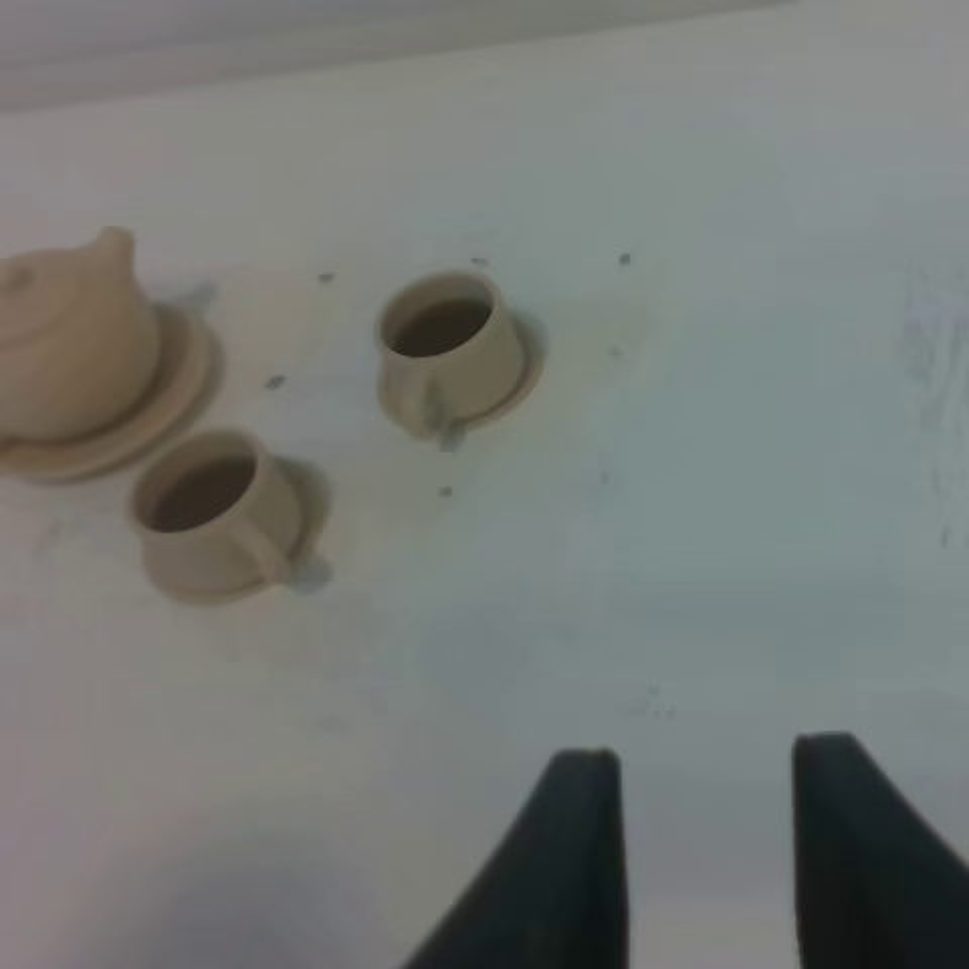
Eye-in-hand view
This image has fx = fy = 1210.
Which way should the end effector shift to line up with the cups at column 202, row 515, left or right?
Left.
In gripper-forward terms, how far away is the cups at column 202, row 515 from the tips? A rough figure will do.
35 centimetres.
